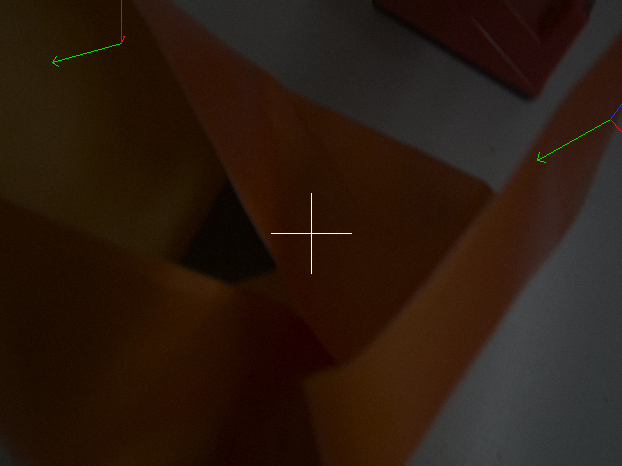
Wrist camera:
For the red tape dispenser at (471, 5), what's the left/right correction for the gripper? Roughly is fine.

right 3 inches

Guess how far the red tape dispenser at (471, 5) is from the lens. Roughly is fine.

10 inches

